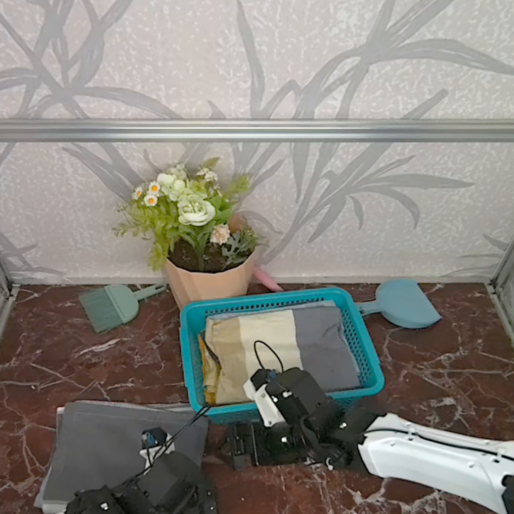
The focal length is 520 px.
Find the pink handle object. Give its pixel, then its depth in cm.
(260, 273), 123.5 cm
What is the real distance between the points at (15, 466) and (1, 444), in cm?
5.9
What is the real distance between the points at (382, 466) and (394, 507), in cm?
34.7
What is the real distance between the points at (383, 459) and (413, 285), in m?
0.73
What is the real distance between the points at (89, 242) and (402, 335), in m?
0.73
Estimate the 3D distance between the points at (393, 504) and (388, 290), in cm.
50.9
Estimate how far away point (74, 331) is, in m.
1.14
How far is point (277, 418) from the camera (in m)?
0.72
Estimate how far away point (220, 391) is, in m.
0.95
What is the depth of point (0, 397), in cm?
103.9
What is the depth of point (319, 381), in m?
0.99
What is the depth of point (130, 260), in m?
1.23
